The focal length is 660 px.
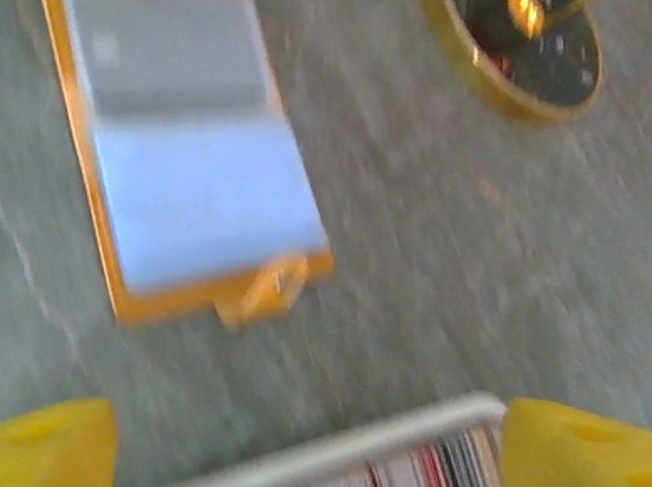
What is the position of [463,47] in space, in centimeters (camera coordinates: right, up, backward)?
(8.4, 12.0, -39.4)

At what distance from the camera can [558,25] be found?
451mm

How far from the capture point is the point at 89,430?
0.083m

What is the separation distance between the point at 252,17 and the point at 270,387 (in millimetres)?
180

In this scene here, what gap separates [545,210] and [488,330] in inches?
4.01

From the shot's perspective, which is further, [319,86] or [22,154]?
[319,86]

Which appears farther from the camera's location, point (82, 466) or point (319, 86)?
point (319, 86)

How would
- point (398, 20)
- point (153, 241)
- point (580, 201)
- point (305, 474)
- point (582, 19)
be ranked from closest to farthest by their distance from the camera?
point (305, 474)
point (153, 241)
point (398, 20)
point (580, 201)
point (582, 19)

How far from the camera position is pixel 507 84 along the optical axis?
1.311 feet

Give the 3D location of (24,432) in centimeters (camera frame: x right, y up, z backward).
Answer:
(-3.7, -2.3, -8.0)

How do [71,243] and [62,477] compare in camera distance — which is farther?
[71,243]

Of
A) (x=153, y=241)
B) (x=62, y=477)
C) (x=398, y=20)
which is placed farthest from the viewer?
(x=398, y=20)

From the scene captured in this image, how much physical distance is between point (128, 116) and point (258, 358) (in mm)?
117

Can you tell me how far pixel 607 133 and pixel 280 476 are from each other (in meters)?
0.374

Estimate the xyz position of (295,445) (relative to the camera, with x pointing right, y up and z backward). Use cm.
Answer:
(-1.3, -8.5, -28.4)

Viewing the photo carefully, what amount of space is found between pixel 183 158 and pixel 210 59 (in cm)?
5.4

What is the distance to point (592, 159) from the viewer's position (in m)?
0.462

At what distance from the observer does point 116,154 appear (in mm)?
263

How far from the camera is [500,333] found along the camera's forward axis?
36.6cm

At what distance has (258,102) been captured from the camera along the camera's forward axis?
1.012 feet

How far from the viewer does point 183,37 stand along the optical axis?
11.61 inches

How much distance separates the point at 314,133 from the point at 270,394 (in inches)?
5.17

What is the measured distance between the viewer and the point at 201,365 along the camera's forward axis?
0.887 ft
